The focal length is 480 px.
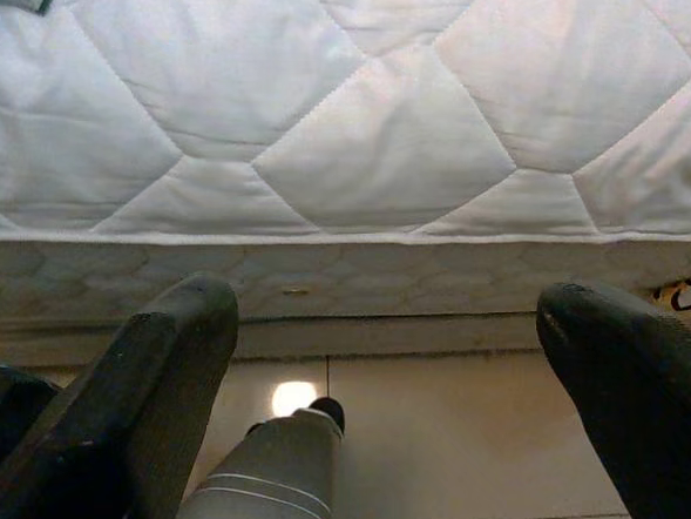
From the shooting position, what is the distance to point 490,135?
10.09 inches

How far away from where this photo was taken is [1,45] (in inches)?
8.80

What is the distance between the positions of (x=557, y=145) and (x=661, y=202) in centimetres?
9.2

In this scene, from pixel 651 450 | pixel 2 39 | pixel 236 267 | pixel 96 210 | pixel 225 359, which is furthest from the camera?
pixel 236 267

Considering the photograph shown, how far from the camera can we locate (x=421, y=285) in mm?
415

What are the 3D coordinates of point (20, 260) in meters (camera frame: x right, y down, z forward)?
(-0.217, 0.000, 0.315)

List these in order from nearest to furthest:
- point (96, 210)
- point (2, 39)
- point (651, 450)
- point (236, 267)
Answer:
point (651, 450), point (2, 39), point (96, 210), point (236, 267)

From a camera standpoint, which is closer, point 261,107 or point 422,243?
point 261,107

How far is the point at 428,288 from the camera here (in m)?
0.424

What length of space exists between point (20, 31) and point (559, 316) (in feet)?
0.869

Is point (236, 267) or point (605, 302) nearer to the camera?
point (605, 302)

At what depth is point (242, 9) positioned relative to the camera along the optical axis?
0.232 metres

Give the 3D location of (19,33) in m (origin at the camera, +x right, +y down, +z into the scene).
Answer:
(-0.155, -0.107, 0.223)

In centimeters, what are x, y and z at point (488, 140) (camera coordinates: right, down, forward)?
(7.9, -6.6, 25.8)

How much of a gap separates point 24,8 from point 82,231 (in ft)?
0.390

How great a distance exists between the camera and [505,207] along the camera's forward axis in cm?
28.8

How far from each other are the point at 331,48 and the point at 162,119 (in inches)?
3.68

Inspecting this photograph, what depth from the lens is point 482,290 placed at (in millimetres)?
435

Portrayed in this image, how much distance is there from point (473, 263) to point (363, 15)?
20.0 centimetres

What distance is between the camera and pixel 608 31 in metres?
0.248

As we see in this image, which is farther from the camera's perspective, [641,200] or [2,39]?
[641,200]

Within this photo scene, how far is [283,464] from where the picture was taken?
9.36 inches

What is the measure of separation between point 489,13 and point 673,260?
0.266 metres
